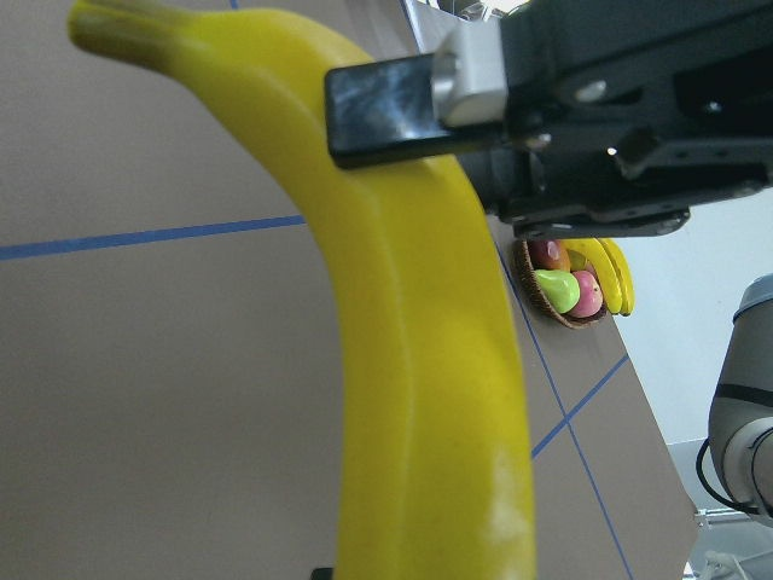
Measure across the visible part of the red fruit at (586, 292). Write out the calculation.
Real size ~ 7.9 cm
Edge pixels: (584, 317), (589, 272)
Apparent size = sqrt((589 - 584)**2 + (317 - 272)**2) = 45 px
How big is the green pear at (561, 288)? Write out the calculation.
Real size ~ 7.1 cm
Edge pixels: (551, 271), (573, 307)
Apparent size = sqrt((573 - 551)**2 + (307 - 271)**2) = 42 px
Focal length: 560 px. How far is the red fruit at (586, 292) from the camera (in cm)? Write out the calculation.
Distance = focal length * real size / apparent size = 560 * 7.9 / 45 = 98.3 cm
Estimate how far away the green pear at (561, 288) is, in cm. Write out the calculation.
Distance = focal length * real size / apparent size = 560 * 7.1 / 42 = 94.7 cm
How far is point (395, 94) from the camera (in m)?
0.13
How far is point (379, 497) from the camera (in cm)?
12.5
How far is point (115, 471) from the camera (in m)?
0.40
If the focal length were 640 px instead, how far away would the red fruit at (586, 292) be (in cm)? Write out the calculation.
Distance = focal length * real size / apparent size = 640 * 7.9 / 45 = 112.4 cm
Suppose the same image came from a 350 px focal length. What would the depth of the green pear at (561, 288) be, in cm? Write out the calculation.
Distance = focal length * real size / apparent size = 350 * 7.1 / 42 = 59.2 cm
